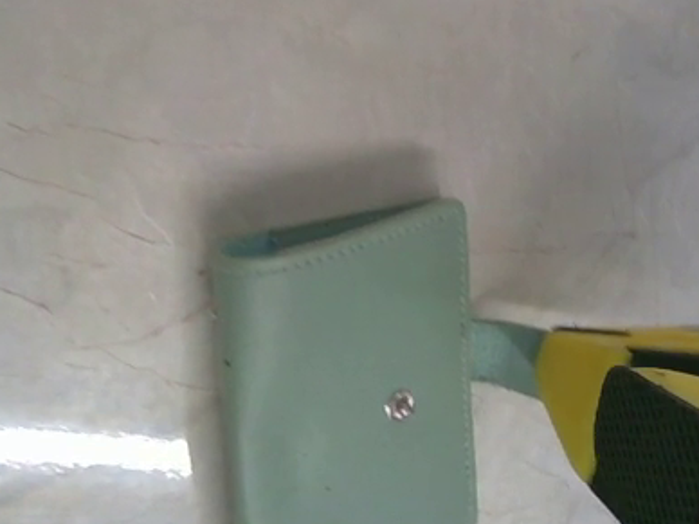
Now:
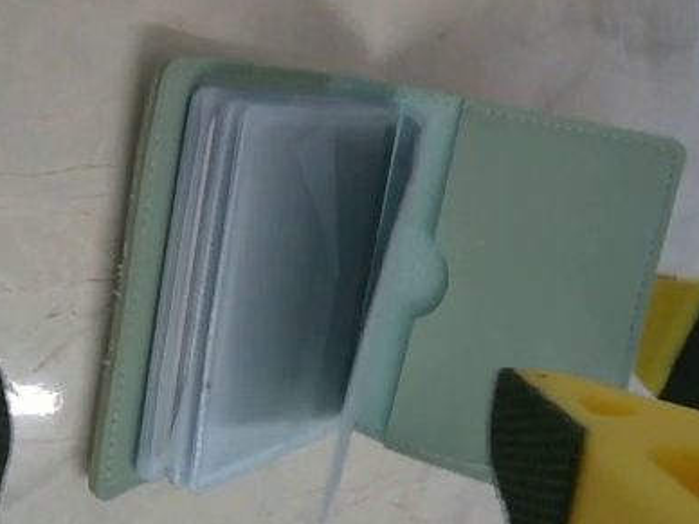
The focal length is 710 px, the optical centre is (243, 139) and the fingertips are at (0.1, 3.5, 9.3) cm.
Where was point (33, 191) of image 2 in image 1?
[191, 162]
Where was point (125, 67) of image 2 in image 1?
[268, 61]
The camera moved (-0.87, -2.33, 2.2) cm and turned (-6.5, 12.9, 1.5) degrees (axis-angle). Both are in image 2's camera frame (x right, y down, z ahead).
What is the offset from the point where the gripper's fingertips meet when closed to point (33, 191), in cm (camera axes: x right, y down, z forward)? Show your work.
Same point in image 1: (191, 162)
Lens distortion: small
With the camera's turn undone = (191, 162) rotated by (6.5, -12.9, -1.5) degrees = (24, 84)
Disparity in y = 84 − 191 = -107 px
Pixels from centre = 84 − 139 = -55 px
Depth = (focal length × move down − pixels from centre × move ahead) / disparity = (710 × (-2.33) − (-55) × 2.2) / (-107) = (-1654.3 − (-121)) / (-107) = -1533.3 / (-107) = 14.3 cm
Right of the camera = (x − centre x) × depth / focal length = (33 − 243) × 14.3 / 710 = -4.2 cm
Down from the camera = (y − centre y) × depth / focal length = (191 − 139) × 14.3 / 710 = 1.0 cm
From the fingertips = (right, down, depth) − fingertips = (-4.2, 1.0, 14.3) − (0.1, 3.5, 9.3) = (-4.3, -2.5, 5.0) cm
Would the fingertips close on that exact spot? no
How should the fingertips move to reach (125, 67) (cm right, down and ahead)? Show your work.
Same point in image 1: (268, 61)
Lens distortion: small
With the camera's turn undone = (268, 61) rotated by (6.5, -12.9, -1.5) degrees = (102, -23)
Disparity in y = -23 − 67 = -90 px
Pixels from centre = -23 − 139 = -162 px
Depth = (focal length × move down − pixels from centre × move ahead) / disparity = (710 × (-2.33) − (-162) × 2.2) / (-90) = (-1654.3 − (-356.4)) / (-90) = -1297.9 / (-90) = 14.4 cm
Right of the camera = (x − centre x) × depth / focal length = (125 − 243) × 14.4 / 710 = -2.4 cm
Down from the camera = (y − centre y) × depth / focal length = (67 − 139) × 14.4 / 710 = -1.5 cm
From the fingertips = (right, down, depth) − fingertips = (-2.4, -1.5, 14.4) − (0.1, 3.5, 9.3) = (-2.5, -5.0, 5.1) cm
Would the fingertips close on that exact spot? no
